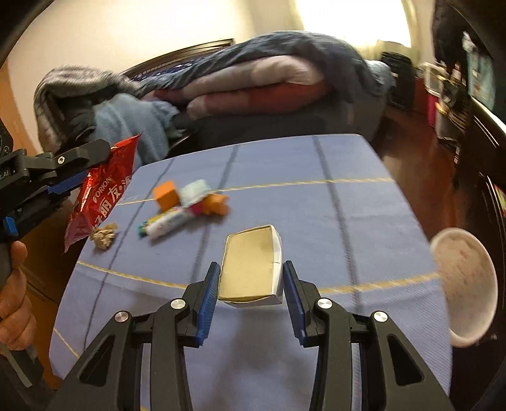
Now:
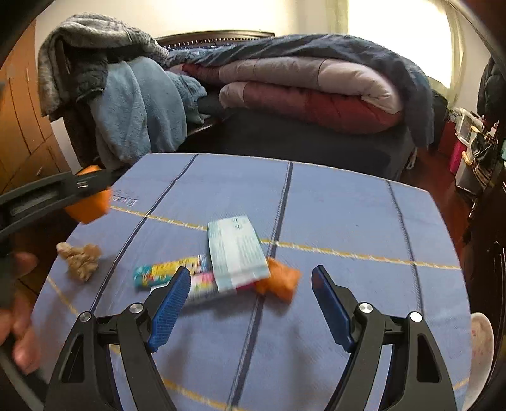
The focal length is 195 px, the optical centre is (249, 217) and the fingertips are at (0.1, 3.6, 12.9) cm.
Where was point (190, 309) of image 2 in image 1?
[172, 232]
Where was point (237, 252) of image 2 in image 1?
[195, 197]
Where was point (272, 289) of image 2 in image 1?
[211, 208]
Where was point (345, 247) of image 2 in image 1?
[268, 182]
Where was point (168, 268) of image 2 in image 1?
[158, 217]
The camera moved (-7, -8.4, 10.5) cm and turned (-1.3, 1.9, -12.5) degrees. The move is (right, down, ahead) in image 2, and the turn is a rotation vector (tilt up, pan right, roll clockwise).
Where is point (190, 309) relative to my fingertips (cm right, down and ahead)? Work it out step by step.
Same point in image 1: (172, 232)
Lens distortion: too large to triangulate
Estimated depth: about 14.9 cm
Right of the camera: about -5.1 cm
Down from the camera: about 8.0 cm
Offset = (right, down, depth) - fingertips = (-5.1, 8.0, 14.9) - (0.1, 3.6, 12.9) = (-5.2, 4.4, 2.0) cm
Is that point where the fingertips would close? no
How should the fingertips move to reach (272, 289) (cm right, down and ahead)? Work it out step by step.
Same point in image 1: (211, 208)
Lens distortion: small
Corrected for the turn = (211, 208) rotated by (1.3, -1.9, 12.5) degrees = (208, 195)
Shift in y = 195 - 289 = -94 px
Pixels from centre = 195 - 217 = -22 px
Depth = (focal length * move down - pixels from centre * move ahead) / shift = (195 * (-8.4) - (-22) * 10.5) / (-94) = (-1638 - (-231)) / (-94) = -1407 / (-94) = 15.0 cm
Right of the camera: about 1.8 cm
Down from the camera: about 5.9 cm
Offset = (right, down, depth) - fingertips = (1.8, 5.9, 15.0) - (0.1, 3.6, 12.9) = (1.7, 2.3, 2.1) cm
Is that point where the fingertips would close? no
